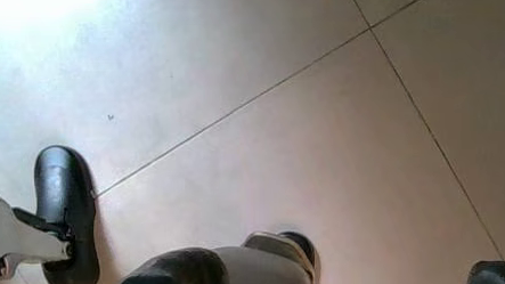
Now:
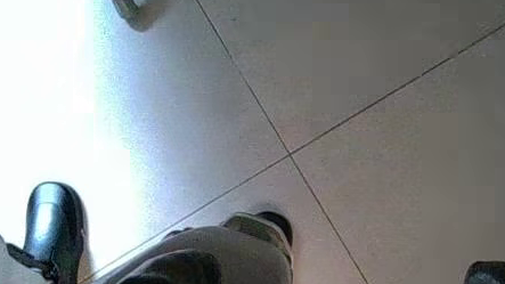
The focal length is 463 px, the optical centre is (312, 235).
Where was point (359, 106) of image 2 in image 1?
out of view
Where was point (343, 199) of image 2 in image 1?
[425, 74]
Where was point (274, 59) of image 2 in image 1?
out of view
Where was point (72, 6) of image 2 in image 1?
out of view
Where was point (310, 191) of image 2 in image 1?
[391, 65]
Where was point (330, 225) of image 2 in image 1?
[411, 100]
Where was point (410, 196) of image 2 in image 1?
[494, 72]
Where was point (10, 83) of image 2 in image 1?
out of view
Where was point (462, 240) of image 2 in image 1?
out of view
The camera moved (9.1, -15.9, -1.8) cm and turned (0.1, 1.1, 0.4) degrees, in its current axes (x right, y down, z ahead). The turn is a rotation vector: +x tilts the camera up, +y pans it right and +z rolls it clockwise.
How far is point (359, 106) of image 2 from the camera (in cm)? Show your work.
In image 1: out of view, so can't triangulate
Depth by eye ≈ 61.2 cm
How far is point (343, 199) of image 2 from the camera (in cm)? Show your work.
In image 1: (425, 74)
Lens distortion: small
With the camera's turn undone = (425, 74) rotated by (-0.1, -1.1, -0.4) degrees = (414, 75)
Shift in y = 75 − 199 = -124 px
Pixels from centre = 75 − 235 = -160 px
Depth = (focal length × move down − pixels from centre × move ahead) / shift = (463 × (-15.9) − (-160) × (-1.8)) / (-124) = (-7361.7 − 288) / (-124) = -7649.7 / (-124) = 61.7 cm
